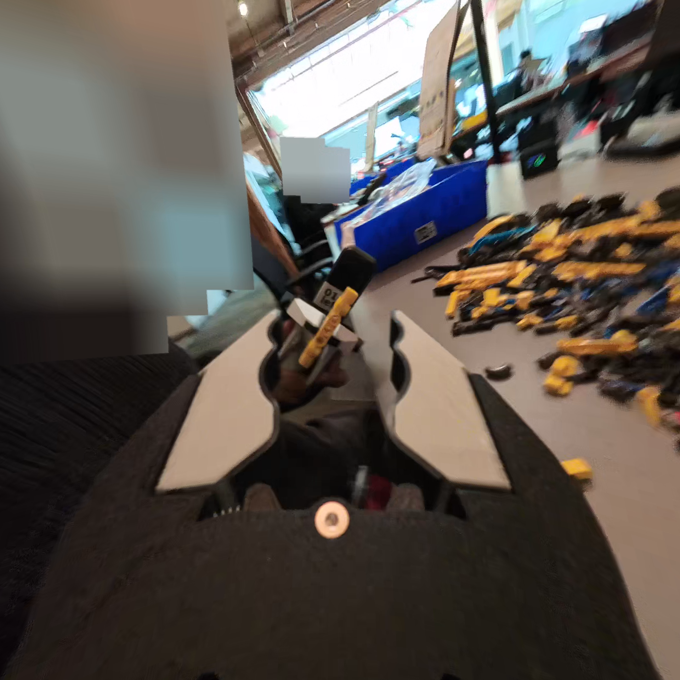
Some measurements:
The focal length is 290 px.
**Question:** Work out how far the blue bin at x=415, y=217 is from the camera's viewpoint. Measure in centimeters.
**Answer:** That's 54.1 centimeters.

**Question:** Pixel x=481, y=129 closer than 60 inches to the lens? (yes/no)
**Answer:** No.

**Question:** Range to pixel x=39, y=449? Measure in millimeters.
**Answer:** The depth is 155 millimeters.

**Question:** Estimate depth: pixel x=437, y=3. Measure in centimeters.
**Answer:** Its depth is about 455.1 centimeters.

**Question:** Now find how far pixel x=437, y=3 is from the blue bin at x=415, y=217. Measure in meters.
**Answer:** They're about 6.664 meters apart.

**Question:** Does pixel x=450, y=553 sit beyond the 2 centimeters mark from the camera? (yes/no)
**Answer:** Yes.

